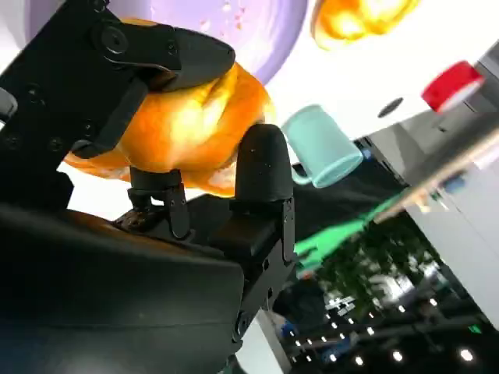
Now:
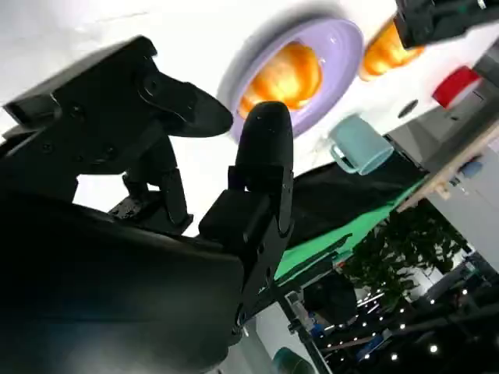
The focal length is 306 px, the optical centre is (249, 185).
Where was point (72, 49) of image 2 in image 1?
out of view
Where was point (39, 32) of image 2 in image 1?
out of view
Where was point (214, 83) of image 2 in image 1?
out of view
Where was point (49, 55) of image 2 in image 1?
out of view
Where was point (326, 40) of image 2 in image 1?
out of view
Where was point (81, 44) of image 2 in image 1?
out of view
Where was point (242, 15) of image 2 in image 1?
out of view
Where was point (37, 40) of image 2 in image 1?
out of view
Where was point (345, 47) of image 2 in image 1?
out of view
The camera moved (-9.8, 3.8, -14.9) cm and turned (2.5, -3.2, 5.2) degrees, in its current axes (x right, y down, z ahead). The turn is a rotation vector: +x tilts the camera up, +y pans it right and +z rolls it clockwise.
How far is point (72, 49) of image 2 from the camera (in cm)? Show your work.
Match in image 1: out of view, so can't triangulate
Depth by eye ≈ 22.4 cm
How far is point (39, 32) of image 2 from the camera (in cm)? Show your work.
Match in image 1: out of view, so can't triangulate
Depth by eye ≈ 20.7 cm
